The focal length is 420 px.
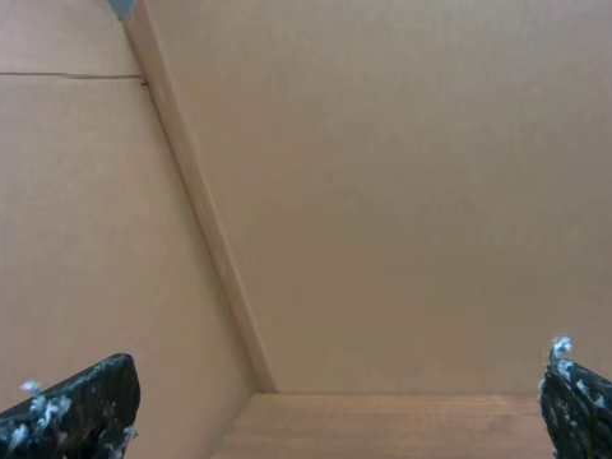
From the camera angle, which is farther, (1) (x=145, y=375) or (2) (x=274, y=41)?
(1) (x=145, y=375)

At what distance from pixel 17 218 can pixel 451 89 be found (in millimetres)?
588

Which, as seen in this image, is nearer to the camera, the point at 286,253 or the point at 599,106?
the point at 599,106

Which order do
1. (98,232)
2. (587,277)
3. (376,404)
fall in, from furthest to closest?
(376,404) > (98,232) > (587,277)

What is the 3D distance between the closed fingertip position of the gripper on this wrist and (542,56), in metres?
0.532

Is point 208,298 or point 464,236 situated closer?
point 464,236

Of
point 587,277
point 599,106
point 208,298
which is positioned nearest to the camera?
point 599,106

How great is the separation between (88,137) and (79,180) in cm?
7.3

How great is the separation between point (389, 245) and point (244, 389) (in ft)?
1.527

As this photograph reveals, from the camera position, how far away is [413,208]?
0.610 metres

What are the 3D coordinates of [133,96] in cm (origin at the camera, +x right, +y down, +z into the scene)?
(-30.0, -23.3, 75.2)

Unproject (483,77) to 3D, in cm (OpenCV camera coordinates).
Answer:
(22.8, -19.6, 51.1)

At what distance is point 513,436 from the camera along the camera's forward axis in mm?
570

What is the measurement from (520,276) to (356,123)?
328mm

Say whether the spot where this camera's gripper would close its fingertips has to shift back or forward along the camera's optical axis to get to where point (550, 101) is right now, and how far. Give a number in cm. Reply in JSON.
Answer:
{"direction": "forward", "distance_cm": 39.3}

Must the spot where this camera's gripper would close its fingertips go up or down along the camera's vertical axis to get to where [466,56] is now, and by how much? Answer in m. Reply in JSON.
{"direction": "up", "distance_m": 0.255}

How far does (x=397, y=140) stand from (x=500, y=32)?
0.186 meters

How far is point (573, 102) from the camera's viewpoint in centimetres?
47.8

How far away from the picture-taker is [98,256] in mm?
652

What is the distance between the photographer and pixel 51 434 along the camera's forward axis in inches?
2.86

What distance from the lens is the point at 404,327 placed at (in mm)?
687

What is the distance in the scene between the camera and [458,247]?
0.601m

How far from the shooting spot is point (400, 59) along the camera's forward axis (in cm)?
54.7

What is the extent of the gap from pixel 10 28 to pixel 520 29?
2.197ft

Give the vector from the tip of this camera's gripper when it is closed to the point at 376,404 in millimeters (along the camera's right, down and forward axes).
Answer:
(119, 279, 633)

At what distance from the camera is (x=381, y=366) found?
0.735 meters

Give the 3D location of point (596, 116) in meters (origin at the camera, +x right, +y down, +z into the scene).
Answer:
(0.354, -0.138, 0.472)
